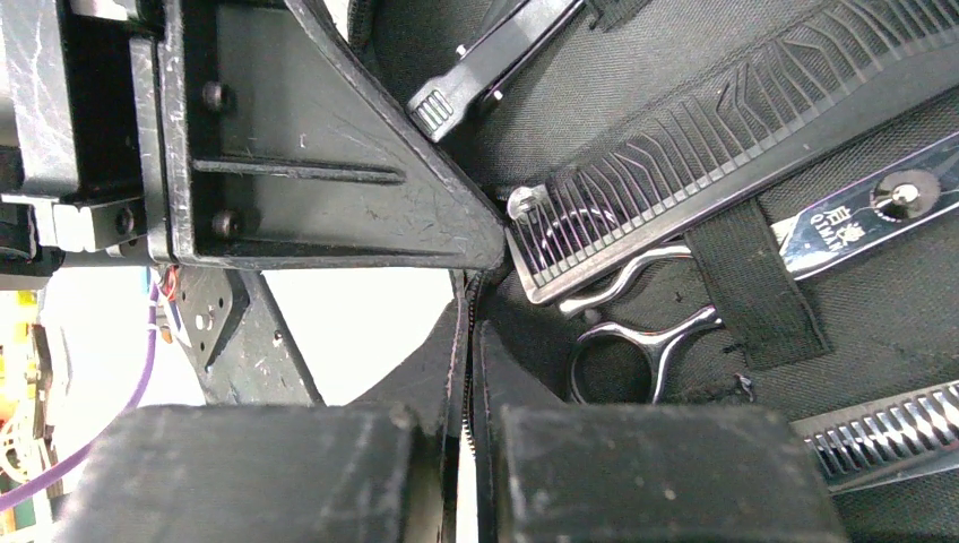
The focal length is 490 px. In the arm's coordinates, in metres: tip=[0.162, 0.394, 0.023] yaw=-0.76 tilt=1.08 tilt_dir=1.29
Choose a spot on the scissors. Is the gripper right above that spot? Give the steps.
Scissors: at (633, 341)
Spot straight below the gripper: (485, 327)
Offset right in the picture ~ 0.050 m
Offset up in the picture ~ 0.000 m
Picture right, in the arm's axes = (cos(yaw), sin(yaw)) = (cos(-0.76), sin(-0.76)) = (0.725, -0.689)
Picture up, in the arm's axes = (-sin(yaw), cos(yaw)) = (0.689, 0.725)
Move = offset right * picture right + offset up * picture up = 0.050 * (0.725, -0.689) + 0.000 * (0.689, 0.725) = (0.036, -0.034) m
Target = tip + move = (0.162, 0.394) + (0.036, -0.034) = (0.198, 0.360) m
Length of the move = sqrt(0.036**2 + (-0.034)**2) = 0.050 m
Lined up (within 0.02 m)? 0.050 >= 0.02, so no
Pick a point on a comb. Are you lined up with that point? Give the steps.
Comb: at (724, 148)
Spot straight below the gripper: (485, 327)
Offset right in the picture ~ 0.072 m
Offset up in the picture ~ 0.043 m
Picture right, in the arm's axes = (cos(yaw), sin(yaw)) = (cos(-0.76), sin(-0.76)) = (0.725, -0.689)
Picture up, in the arm's axes = (-sin(yaw), cos(yaw)) = (0.689, 0.725)
Move = offset right * picture right + offset up * picture up = 0.072 * (0.725, -0.689) + 0.043 * (0.689, 0.725) = (0.082, -0.018) m
Target = tip + move = (0.162, 0.394) + (0.082, -0.018) = (0.244, 0.376) m
Length of the move = sqrt(0.082**2 + (-0.018)**2) = 0.084 m
Lined up (within 0.02 m)? 0.084 >= 0.02, so no
